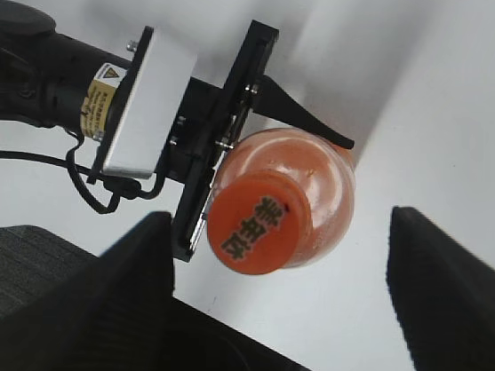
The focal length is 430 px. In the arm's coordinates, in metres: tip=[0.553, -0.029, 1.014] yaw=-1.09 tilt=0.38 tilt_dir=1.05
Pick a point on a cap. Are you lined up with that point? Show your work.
Cap: at (259, 231)
Going straight down, the gripper lands at: (284, 239)
Offset right in the picture ≈ -0.007 m
Offset up in the picture ≈ 0.002 m
Picture right, in the arm's axes = (cos(yaw), sin(yaw)) = (cos(-1.09), sin(-1.09)) = (0.462, -0.887)
Picture up, in the arm's axes = (-sin(yaw), cos(yaw)) = (0.887, 0.462)
Move = offset right · picture right + offset up · picture up = -0.007 · (0.462, -0.887) + 0.002 · (0.887, 0.462) = (-0.001, 0.007) m
New position = tip + move = (0.553, -0.029) + (-0.001, 0.007) = (0.552, -0.022) m
Distance to move = √((-0.001)² + 0.007²) = 0.007 m
Lined up (within 0.02 m)? 0.007 < 0.02, so yes
